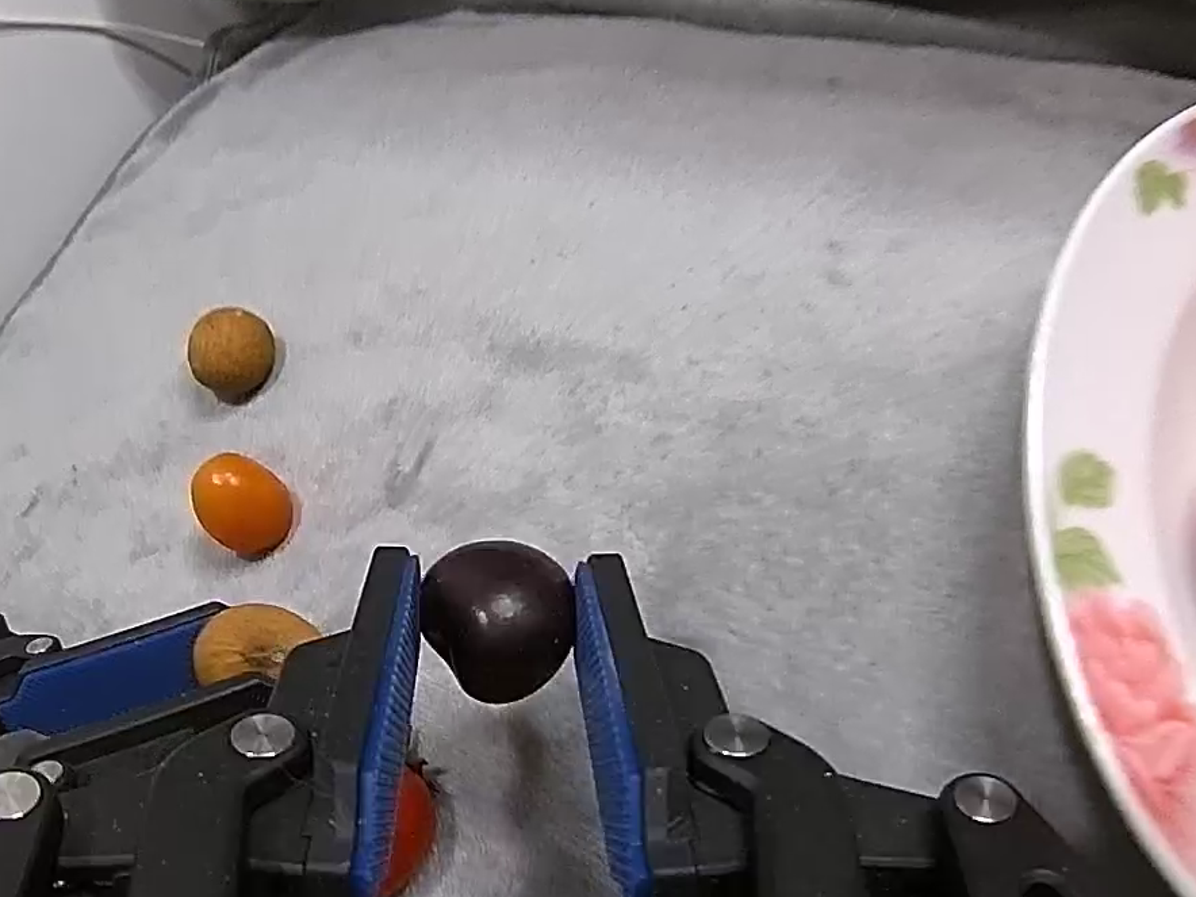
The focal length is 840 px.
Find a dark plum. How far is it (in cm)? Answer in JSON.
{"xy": [499, 620], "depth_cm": 11.5}
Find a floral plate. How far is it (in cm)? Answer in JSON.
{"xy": [1130, 729], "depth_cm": 8.0}
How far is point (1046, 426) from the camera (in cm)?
10.9
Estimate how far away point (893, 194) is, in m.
0.182
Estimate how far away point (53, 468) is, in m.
0.272
